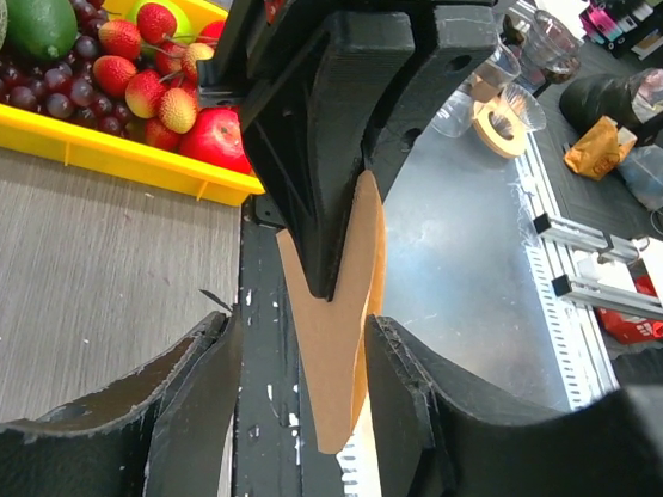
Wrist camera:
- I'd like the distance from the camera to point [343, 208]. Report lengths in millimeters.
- Its depth is about 172mm.
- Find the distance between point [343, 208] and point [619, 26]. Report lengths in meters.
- About 4.881m, straight-line.
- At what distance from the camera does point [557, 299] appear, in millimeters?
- It's about 722mm away.
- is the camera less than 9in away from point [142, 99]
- nope
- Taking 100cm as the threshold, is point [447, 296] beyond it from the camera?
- nope
